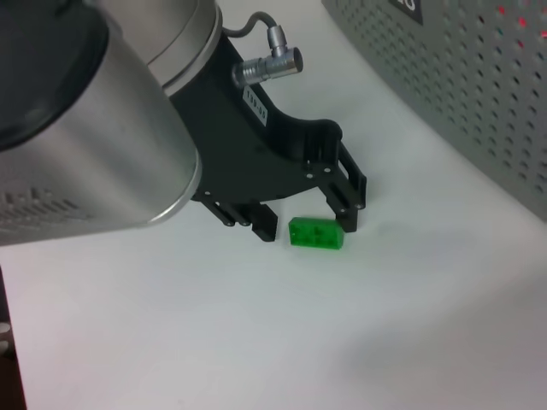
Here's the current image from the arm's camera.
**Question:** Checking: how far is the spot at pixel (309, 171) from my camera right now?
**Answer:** 0.240 m

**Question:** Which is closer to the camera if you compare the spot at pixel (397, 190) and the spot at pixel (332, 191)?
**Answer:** The spot at pixel (332, 191)

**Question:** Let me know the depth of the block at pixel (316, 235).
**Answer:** 0.315 m

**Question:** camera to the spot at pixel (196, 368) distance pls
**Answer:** 0.307 m

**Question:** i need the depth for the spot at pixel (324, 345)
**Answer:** 0.289 m

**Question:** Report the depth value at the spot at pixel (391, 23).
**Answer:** 0.289 m

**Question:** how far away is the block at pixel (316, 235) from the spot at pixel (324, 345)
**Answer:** 0.065 m

